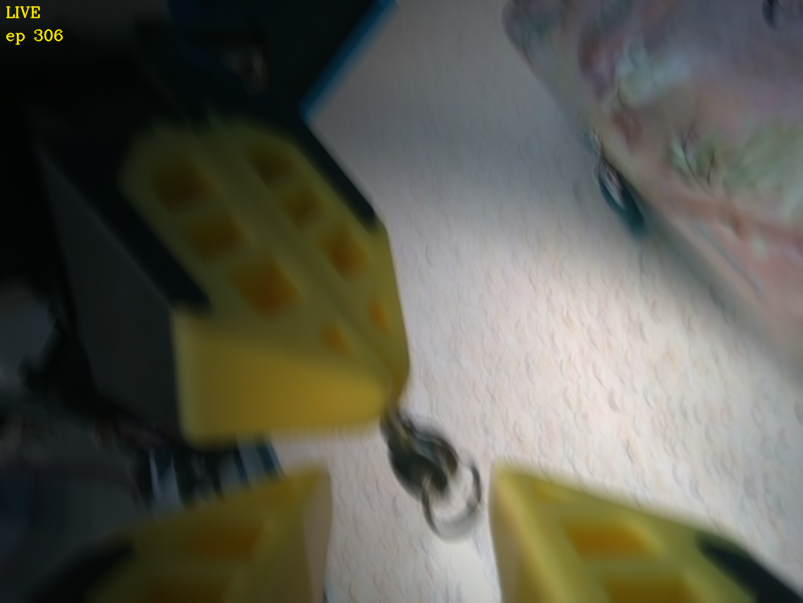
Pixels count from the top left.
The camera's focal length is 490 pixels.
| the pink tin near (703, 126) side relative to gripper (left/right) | right |
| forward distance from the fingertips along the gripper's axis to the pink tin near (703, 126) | 11.3 cm |
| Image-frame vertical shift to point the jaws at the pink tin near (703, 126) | up |
